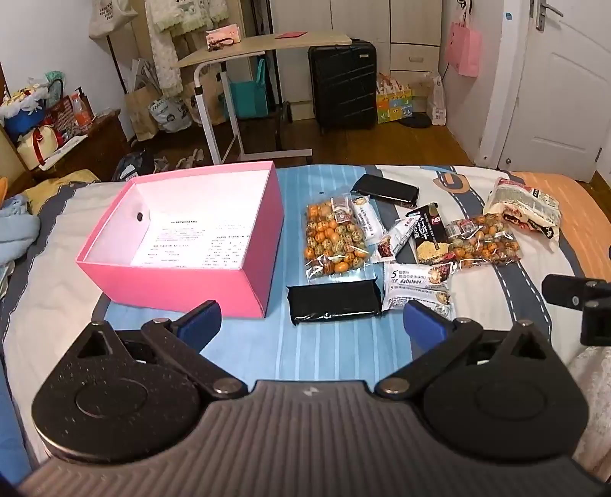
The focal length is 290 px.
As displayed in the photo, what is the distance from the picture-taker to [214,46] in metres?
0.837

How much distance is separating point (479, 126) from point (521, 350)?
5.006 feet

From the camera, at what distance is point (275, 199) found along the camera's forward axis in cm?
42.4

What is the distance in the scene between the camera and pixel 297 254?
0.443m

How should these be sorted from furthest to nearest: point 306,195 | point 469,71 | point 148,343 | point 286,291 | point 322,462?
point 469,71 > point 306,195 > point 286,291 > point 148,343 > point 322,462

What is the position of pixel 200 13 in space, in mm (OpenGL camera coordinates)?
(-536, 1096, -1010)

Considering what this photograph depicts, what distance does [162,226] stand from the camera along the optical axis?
512 millimetres

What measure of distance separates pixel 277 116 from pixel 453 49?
3.433 feet

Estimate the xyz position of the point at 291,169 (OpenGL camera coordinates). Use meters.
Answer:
(-0.037, 0.142, -0.602)

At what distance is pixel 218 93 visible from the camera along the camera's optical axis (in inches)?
52.45

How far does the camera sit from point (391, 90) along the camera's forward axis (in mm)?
1520

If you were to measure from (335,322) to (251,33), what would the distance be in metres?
1.823

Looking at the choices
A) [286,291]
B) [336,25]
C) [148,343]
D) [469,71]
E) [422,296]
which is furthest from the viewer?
[336,25]

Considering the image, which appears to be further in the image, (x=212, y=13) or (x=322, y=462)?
(x=212, y=13)

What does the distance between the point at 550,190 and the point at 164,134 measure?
1.945 metres

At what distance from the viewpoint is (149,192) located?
1.567 feet

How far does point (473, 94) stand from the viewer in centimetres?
118.8

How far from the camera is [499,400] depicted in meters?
0.044

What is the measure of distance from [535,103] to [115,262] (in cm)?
169.7

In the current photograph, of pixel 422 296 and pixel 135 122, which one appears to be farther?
pixel 135 122

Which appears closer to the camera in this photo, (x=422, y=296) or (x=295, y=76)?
(x=422, y=296)

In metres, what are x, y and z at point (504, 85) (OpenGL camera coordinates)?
(0.904, 0.697, -0.952)

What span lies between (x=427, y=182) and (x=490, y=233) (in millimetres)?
193
